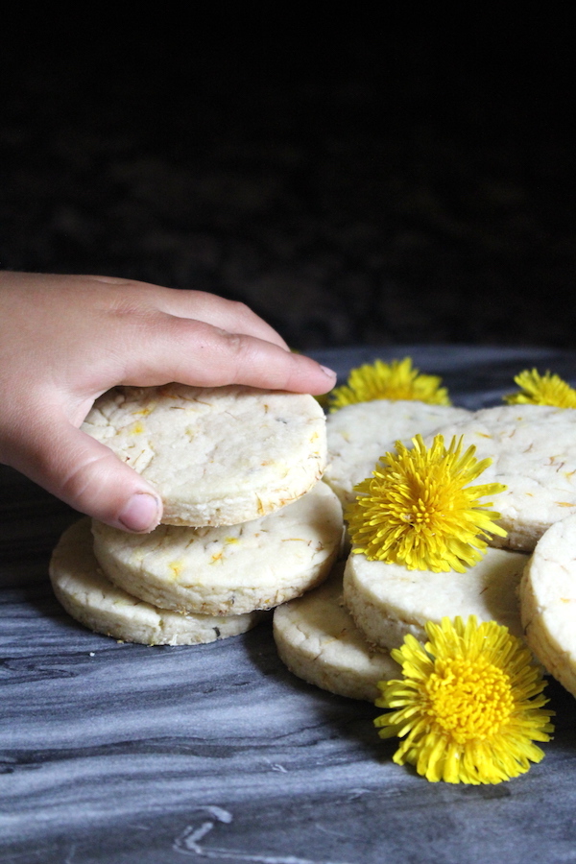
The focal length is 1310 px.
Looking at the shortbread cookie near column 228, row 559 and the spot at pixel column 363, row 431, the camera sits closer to the shortbread cookie near column 228, row 559.
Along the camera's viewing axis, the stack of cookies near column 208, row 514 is 31 centimetres out.
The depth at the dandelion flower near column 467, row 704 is 28 centimetres.
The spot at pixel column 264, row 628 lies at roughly 34 centimetres from the camera.
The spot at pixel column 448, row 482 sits 31 centimetres from the camera.
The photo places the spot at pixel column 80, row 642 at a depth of 34 centimetres.
